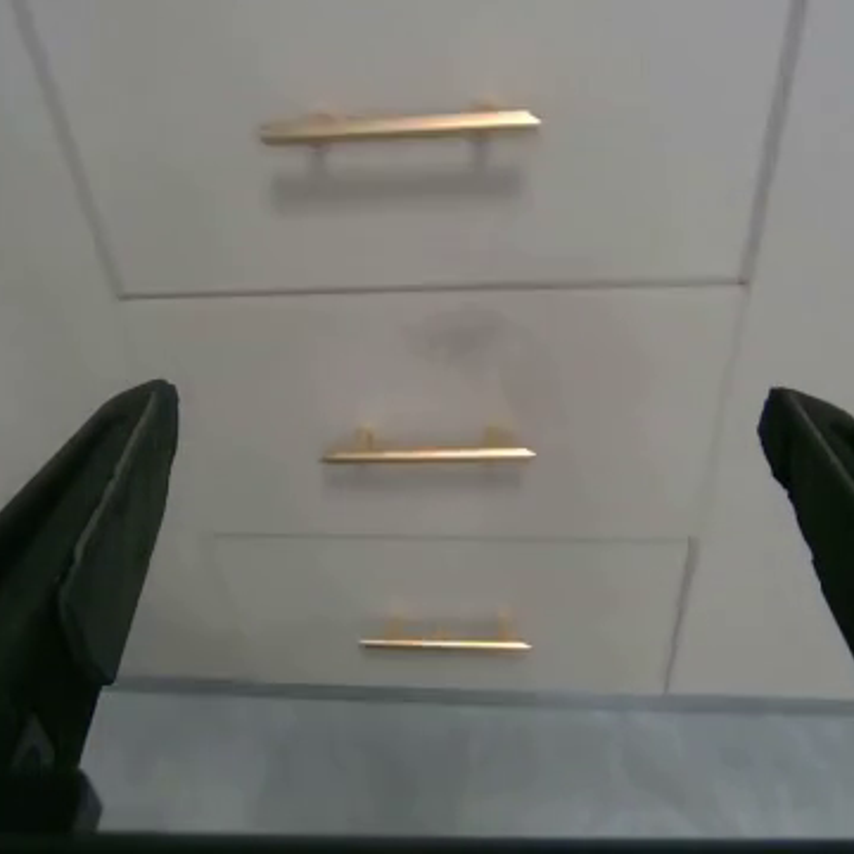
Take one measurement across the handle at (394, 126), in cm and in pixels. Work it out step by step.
Real size: about 14.6 cm
Edge pixels: (259, 133), (539, 120)
Size in the image = sqrt((539 - 259)^2 + (133 - 120)^2) = 280 px
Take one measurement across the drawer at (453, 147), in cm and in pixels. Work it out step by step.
Real size: about 36.8 cm
Edge pixels: (79, 147), (760, 147)
Size in the image = 760 - 79 = 681 px
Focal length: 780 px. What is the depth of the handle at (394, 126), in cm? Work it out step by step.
Distance from the camera = focal length * real size / size in the image = 780 * 14.6 / 280 = 40.7 cm
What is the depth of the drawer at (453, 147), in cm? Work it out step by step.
Distance from the camera = focal length * real size / size in the image = 780 * 36.8 / 681 = 42.1 cm
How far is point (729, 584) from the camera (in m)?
0.639
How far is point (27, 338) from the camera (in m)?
0.532
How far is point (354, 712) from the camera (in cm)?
79.3
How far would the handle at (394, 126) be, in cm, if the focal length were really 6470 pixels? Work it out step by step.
Distance from the camera = focal length * real size / size in the image = 6470 * 14.6 / 280 = 337.4 cm
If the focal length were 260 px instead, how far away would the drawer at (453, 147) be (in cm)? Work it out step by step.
Distance from the camera = focal length * real size / size in the image = 260 * 36.8 / 681 = 14.0 cm
